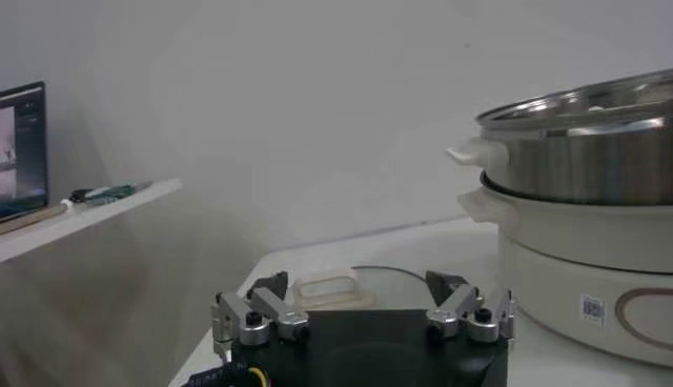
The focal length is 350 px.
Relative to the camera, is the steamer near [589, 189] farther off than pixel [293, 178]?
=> no
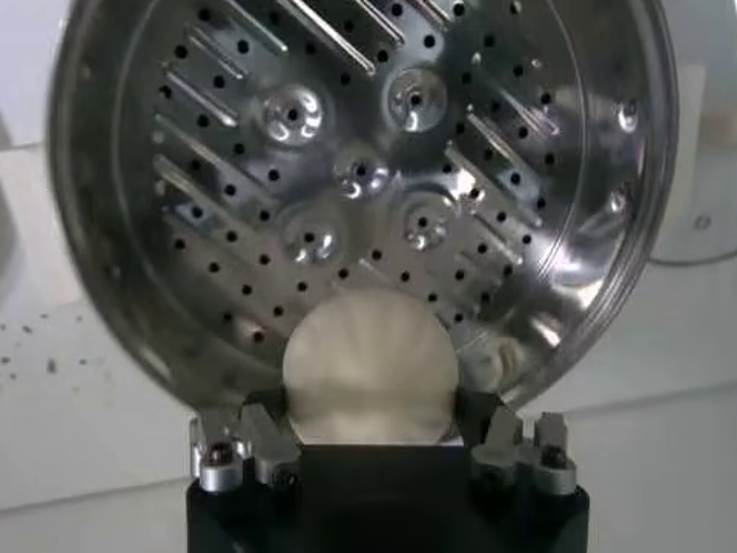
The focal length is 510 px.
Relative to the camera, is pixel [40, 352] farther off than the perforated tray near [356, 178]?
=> yes
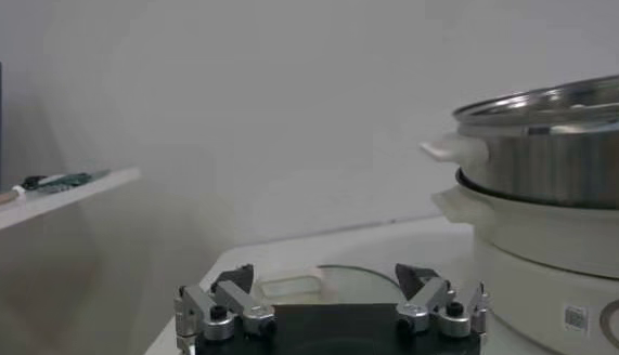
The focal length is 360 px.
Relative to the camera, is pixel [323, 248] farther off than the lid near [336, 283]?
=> yes
